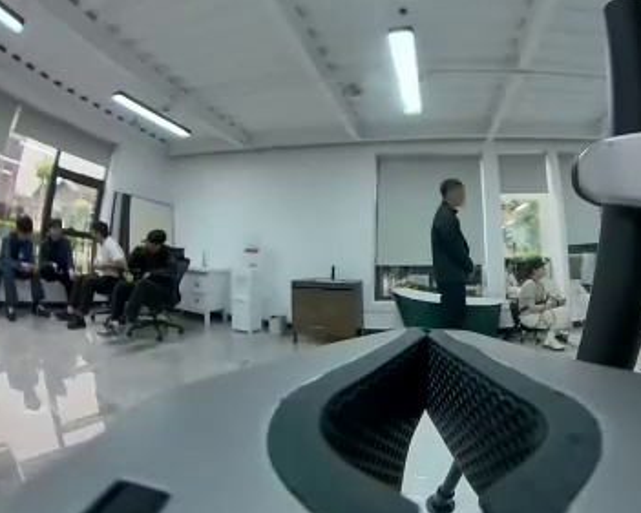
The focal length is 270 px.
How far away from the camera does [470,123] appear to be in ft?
9.716

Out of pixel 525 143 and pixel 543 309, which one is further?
pixel 525 143

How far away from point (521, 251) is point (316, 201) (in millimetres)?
2978

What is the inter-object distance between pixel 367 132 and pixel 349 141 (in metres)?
0.294

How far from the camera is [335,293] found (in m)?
3.307

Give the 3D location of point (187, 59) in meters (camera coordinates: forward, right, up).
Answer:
(2.430, -1.501, 1.854)

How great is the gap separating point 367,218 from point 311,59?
222.2 centimetres

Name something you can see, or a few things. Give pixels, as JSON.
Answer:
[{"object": "hose", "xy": [446, 488]}]

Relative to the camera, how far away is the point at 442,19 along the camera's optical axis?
1.452 meters

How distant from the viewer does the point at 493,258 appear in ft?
10.183

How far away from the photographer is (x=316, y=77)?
88.94 inches

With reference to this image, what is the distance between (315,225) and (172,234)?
8.626ft

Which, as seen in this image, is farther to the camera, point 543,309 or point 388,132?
point 388,132

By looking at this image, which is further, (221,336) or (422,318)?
(221,336)

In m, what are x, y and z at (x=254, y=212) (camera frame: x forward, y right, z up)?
(4.320, -1.002, 0.635)

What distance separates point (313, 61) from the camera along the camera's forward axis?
2.060m

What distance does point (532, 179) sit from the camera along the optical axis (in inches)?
114.84

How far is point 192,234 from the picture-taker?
15.564ft
